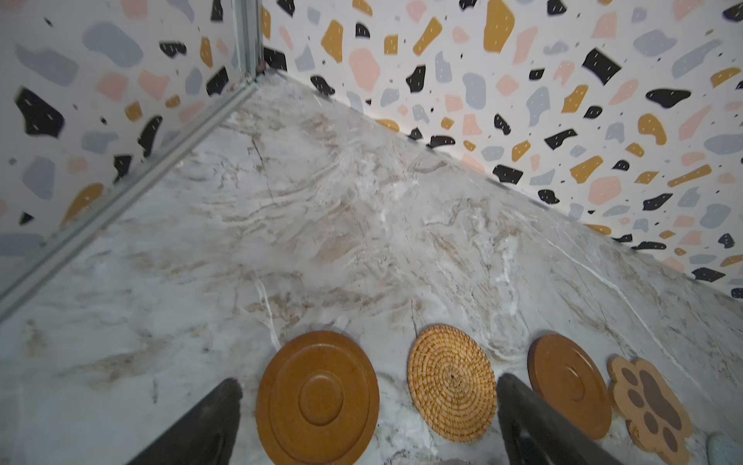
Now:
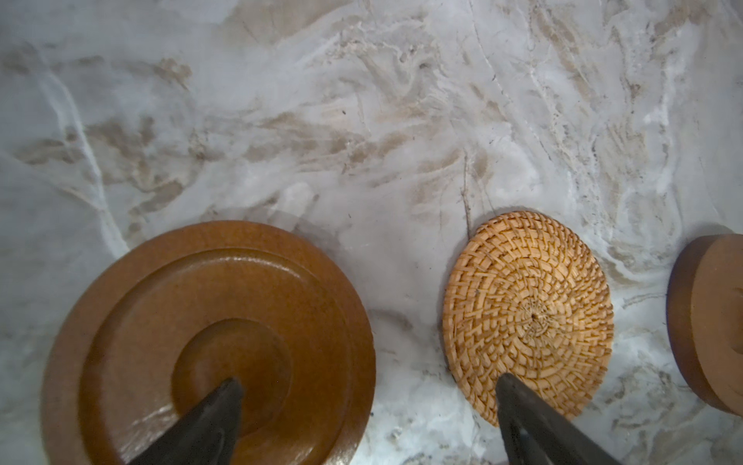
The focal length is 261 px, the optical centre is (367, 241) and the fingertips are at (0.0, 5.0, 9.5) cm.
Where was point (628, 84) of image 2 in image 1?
[484, 265]
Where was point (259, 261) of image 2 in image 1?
[331, 347]
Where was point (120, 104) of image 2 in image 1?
[279, 288]
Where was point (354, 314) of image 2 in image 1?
[369, 370]
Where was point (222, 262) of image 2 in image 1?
[317, 346]
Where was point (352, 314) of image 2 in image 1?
[368, 370]
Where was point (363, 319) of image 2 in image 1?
[373, 373]
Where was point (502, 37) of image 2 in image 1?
[422, 250]
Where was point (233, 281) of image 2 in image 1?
[321, 355]
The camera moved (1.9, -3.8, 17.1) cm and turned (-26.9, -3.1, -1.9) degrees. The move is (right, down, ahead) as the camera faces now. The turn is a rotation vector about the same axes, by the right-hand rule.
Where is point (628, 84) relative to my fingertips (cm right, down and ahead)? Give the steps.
Match in image 1: (484, 265)
Lens distortion: small
Corrected for the turn = (484, 265) rotated by (26.9, 3.1, 1.9) degrees = (512, 141)
Shift in x = 512 - 628 = -116 px
Pixels from centre = 512 - 367 = 145 px
Depth = (focal length · move right - pixels from centre · move ahead) / shift = (261 · 1.9 - 145 · 17.1) / (-116) = (495.9 - 2479.5) / (-116) = -1983.6 / (-116) = 17.1 cm
Right of the camera ≈ 17.1 cm
Down from the camera ≈ -9.7 cm
Offset = (right, down, depth) - fingertips = (17.1, -9.7, 17.1) - (0.0, 5.0, 9.5) = (17.1, -14.7, 7.6) cm
Between the fingers? no
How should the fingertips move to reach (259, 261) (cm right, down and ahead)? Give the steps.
Match in image 1: (331, 347)
Lens distortion: small
Corrected for the turn = (331, 347) rotated by (26.9, 3.1, 1.9) degrees = (346, 218)
Shift in x = 346 - 259 = 87 px
Pixels from centre = 346 - 367 = -21 px
Depth = (focal length · move right - pixels from centre · move ahead) / shift = (261 · 1.9 - (-21) · 17.1) / 87 = (495.9 - (-359.1)) / 87 = 855 / 87 = 9.8 cm
Right of the camera = (x - centre x) · depth / focal length = (259 - 367) · 9.8 / 261 = -4.1 cm
Down from the camera = (y - centre y) · depth / focal length = (261 - 241) · 9.8 / 261 = 0.8 cm
Offset = (right, down, depth) - fingertips = (-4.1, 0.8, 9.8) - (0.0, 5.0, 9.5) = (-4.1, -4.2, 0.3) cm
Between the fingers? no
